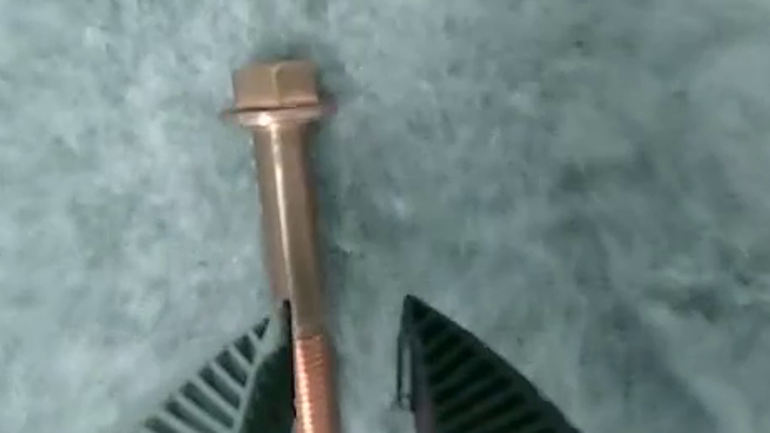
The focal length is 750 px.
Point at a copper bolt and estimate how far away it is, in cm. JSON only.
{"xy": [278, 102], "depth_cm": 12.6}
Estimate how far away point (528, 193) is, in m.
0.139
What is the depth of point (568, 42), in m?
0.135
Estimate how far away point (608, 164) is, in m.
0.138
